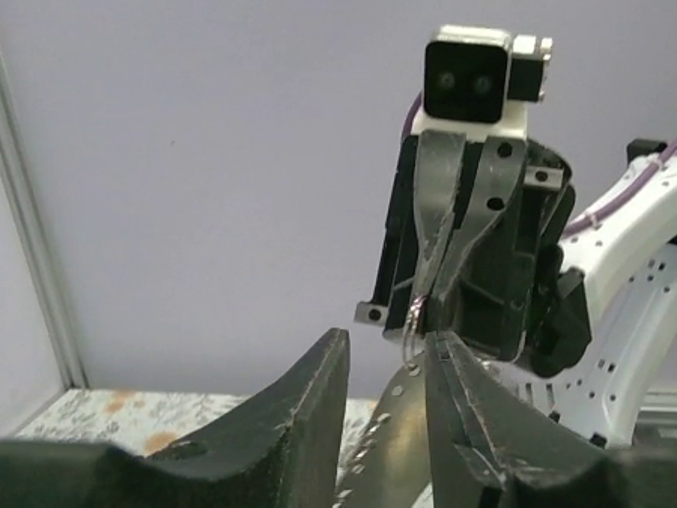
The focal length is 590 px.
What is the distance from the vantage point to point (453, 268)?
202 mm

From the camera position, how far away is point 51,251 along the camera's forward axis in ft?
3.148

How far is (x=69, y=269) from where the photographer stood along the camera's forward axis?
966 mm

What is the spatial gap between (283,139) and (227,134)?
0.261 feet

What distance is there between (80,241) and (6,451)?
0.983 m

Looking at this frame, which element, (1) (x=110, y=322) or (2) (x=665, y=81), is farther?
(1) (x=110, y=322)

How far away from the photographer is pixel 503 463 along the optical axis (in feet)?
0.218

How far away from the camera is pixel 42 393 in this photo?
38.22 inches

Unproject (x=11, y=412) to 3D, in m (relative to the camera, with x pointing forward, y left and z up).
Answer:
(0.909, 0.485, -0.237)

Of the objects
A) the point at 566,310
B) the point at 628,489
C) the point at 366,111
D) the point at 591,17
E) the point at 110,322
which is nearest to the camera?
the point at 628,489

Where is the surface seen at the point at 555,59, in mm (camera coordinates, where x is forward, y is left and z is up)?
(698, -266, 239)

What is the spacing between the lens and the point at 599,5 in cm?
66.7

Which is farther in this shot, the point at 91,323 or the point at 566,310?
the point at 91,323

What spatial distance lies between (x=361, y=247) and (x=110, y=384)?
514 mm

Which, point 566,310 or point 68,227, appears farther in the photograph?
point 68,227

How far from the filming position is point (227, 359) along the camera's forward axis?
95.5 centimetres

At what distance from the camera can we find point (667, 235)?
451 mm

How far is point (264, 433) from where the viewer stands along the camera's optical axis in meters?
0.082

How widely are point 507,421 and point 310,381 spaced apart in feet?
0.120

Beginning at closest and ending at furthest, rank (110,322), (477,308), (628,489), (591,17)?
(628,489), (477,308), (591,17), (110,322)

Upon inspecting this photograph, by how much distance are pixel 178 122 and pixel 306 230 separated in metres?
0.230

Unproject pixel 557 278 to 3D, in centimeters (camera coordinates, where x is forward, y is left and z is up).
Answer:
(37.8, -14.6, -1.7)

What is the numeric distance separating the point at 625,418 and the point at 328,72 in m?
0.541
